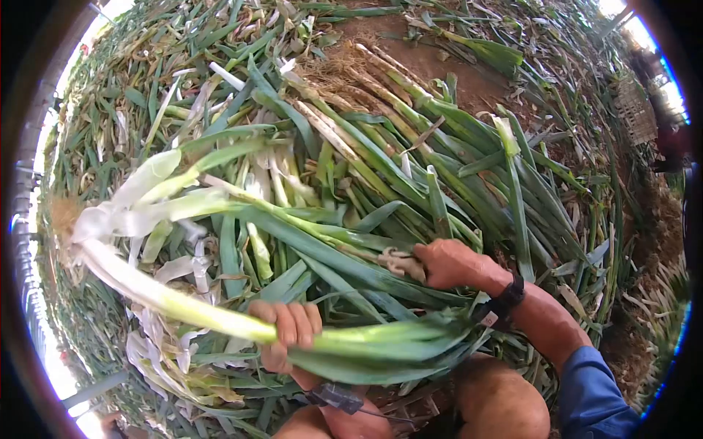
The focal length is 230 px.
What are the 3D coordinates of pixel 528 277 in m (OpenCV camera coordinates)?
(0.442, 0.142, 0.446)

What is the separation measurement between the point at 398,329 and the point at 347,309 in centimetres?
27.4

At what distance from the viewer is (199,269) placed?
1.323 feet

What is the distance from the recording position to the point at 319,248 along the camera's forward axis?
19.38 inches

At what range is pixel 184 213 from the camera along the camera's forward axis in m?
0.274

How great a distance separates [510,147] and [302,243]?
575 mm

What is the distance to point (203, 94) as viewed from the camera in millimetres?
506

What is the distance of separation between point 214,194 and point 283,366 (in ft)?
0.966

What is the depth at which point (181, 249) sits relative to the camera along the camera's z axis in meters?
0.414

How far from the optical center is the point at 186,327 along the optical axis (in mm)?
360

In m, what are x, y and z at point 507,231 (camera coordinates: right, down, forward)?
(0.408, 0.025, 0.514)

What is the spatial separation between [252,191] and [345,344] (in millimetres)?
420

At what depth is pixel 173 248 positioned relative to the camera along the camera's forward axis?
0.385 meters

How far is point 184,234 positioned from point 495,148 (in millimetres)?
831

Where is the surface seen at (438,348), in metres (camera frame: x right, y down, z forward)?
(0.116, 0.180, 0.269)

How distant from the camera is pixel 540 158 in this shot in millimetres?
542

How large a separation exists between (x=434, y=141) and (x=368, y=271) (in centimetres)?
36.8

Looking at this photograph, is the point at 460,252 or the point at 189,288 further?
the point at 189,288

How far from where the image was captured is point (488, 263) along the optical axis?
304 millimetres
